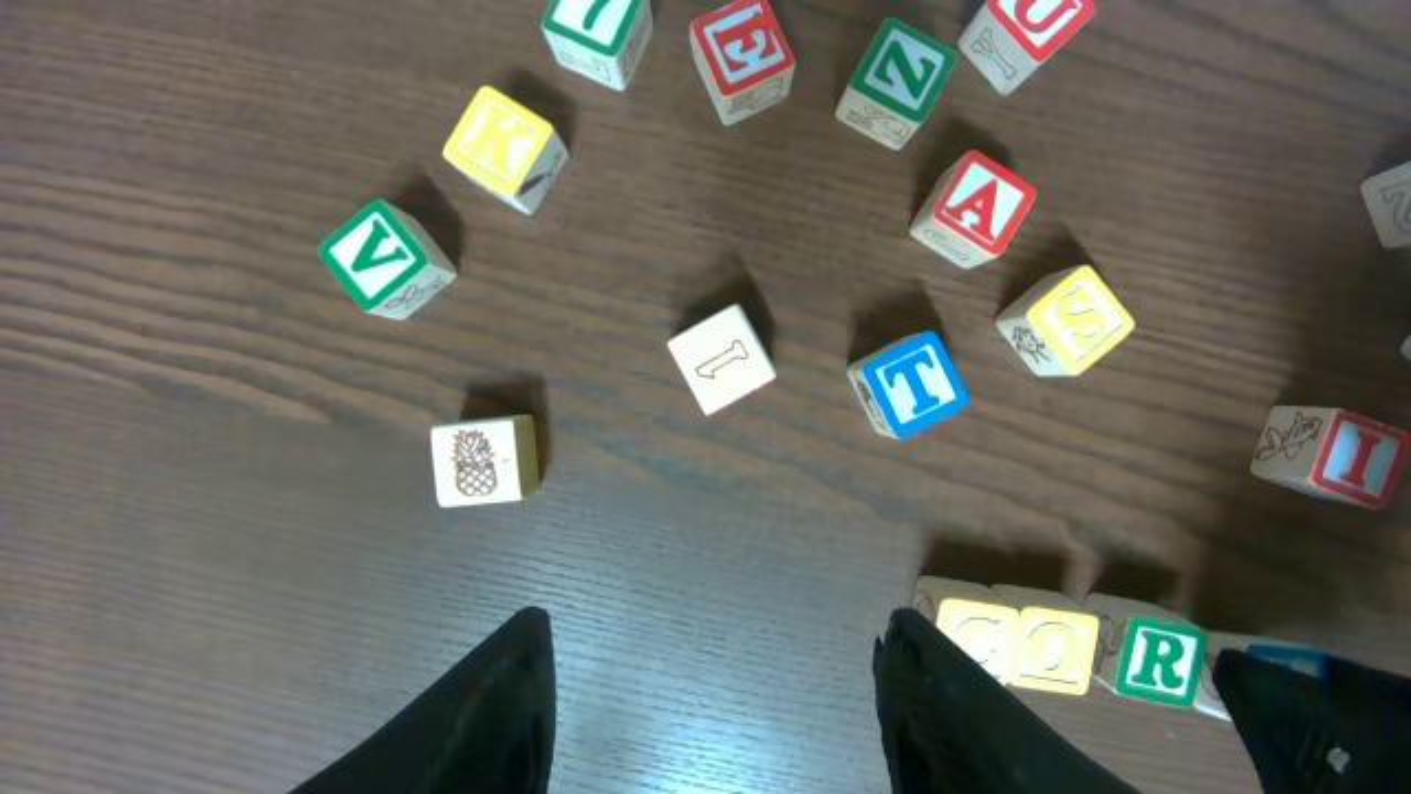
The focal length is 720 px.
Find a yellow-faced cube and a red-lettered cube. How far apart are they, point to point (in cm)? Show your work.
Yellow-faced cube: pixel (508, 151), depth ≈ 25.4 cm
Red-lettered cube: pixel (973, 212), depth ≈ 25.6 cm
Difference in the image plane ≈ 16.7 cm
Depth difference = 25.6 - 25.4 = 0.2 cm
Straight-line distance = √(difference in the image plane² + depth difference²) = √(16.7² + 0.2²) = 16.7 cm
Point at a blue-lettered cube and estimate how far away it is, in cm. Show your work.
Position in the image: (909, 387)
Edges: (889, 346), (929, 427)
Size in pixels = √((929 - 889)² + (427 - 346)²) = 90 px
Physical size ≈ 3.3 cm
Depth = focal length · physical size / size in pixels = 720 · 3.3 / 90 = 26.4 cm
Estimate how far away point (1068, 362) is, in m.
0.258
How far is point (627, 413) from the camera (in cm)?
28.7
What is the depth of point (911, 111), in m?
0.255
